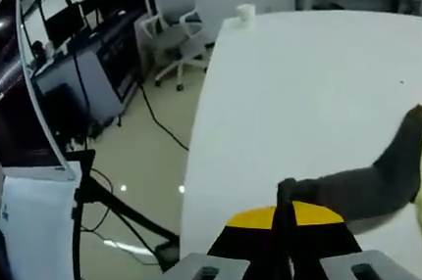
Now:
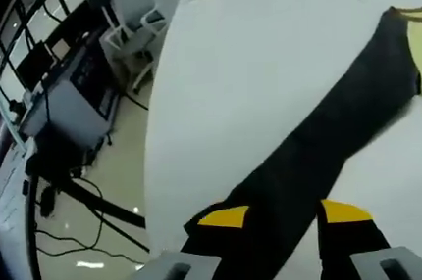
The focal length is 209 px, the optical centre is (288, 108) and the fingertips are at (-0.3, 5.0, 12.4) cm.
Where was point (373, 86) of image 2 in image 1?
[376, 187]
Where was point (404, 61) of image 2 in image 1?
[412, 170]
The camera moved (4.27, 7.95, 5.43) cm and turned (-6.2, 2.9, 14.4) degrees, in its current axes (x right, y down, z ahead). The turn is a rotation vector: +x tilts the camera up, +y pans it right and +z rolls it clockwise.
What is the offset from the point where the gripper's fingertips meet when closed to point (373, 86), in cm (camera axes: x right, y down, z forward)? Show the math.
Match in image 1: (376, 187)
Lens distortion: too large to triangulate
Depth by eye ~ 21.9 cm
Right of the camera ~ 9.5 cm
Down from the camera ~ -2.5 cm
From the fingertips = (right, down, depth) - fingertips = (9.5, -2.5, 21.9) - (-0.3, 5.0, 12.4) = (9.8, -7.5, 9.5) cm
Is that point where the fingertips would close? no
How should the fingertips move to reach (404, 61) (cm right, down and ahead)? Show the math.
Match in image 1: (412, 170)
Lens distortion: too large to triangulate
Depth by eye ~ 24.0 cm
Right of the camera ~ 15.3 cm
Down from the camera ~ -6.3 cm
From the fingertips = (right, down, depth) - fingertips = (15.3, -6.3, 24.0) - (-0.3, 5.0, 12.4) = (15.6, -11.3, 11.6) cm
Is that point where the fingertips would close? no
